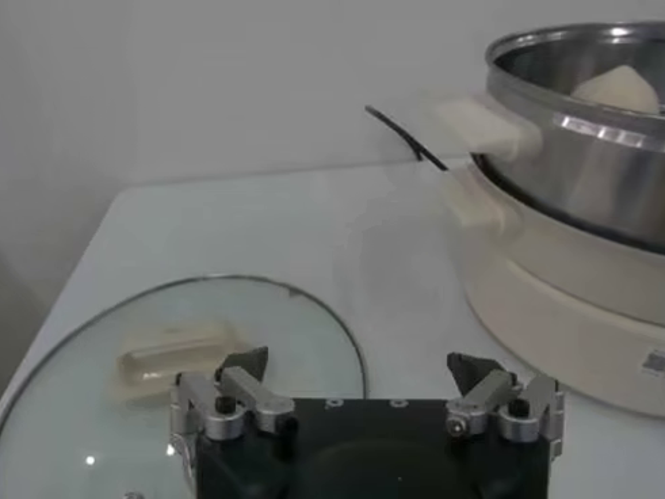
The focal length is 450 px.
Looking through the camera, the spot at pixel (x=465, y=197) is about 35.5 cm away.
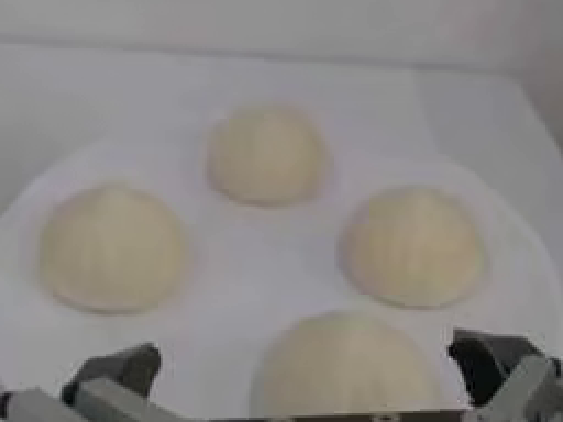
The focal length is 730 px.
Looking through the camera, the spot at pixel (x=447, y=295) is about 40.9 cm away.
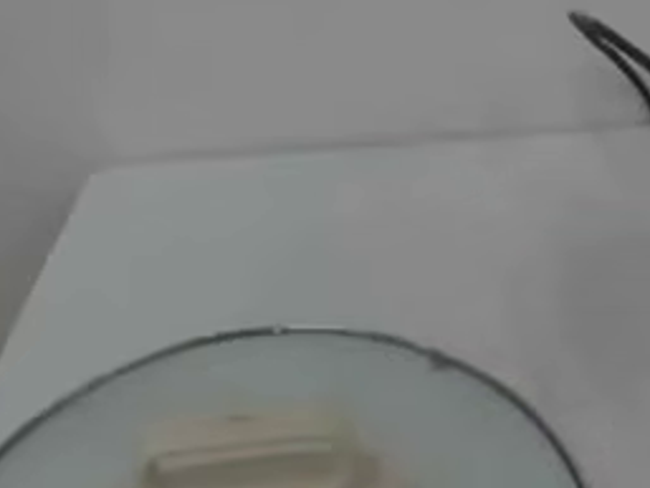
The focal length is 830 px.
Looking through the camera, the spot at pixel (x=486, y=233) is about 55.7 cm away.
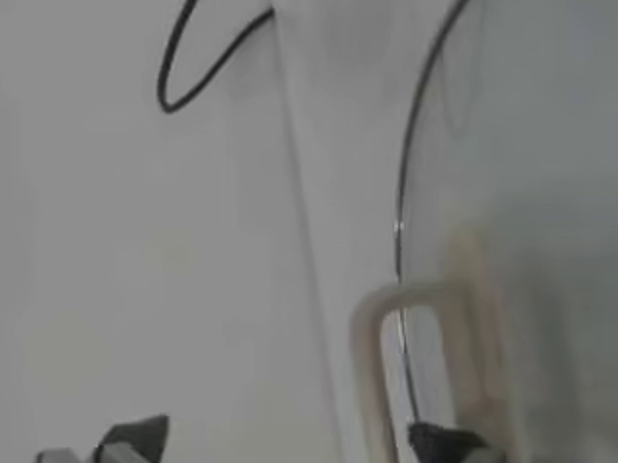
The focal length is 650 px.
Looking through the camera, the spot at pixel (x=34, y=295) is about 55.7 cm away.
